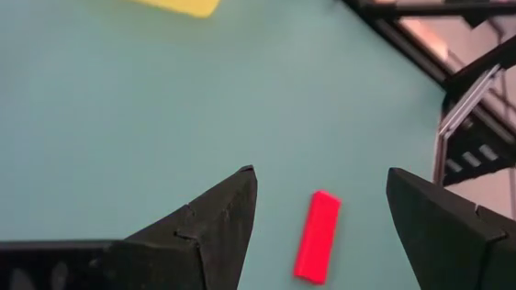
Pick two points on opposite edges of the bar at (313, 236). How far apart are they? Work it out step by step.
Real size ≈ 3.4 cm
Edge pixels: (302, 234), (333, 240)
Apparent size = √((333 − 302)² + (240 − 234)²) = 32 px
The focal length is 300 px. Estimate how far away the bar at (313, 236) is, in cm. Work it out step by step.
Depth = focal length × real size / apparent size = 300 × 3.4 / 32 = 31.9 cm
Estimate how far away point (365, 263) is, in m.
0.333
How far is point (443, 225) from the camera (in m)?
0.073
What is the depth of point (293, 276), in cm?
28.7
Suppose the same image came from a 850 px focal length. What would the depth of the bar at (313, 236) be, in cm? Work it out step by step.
Depth = focal length × real size / apparent size = 850 × 3.4 / 32 = 90.3 cm
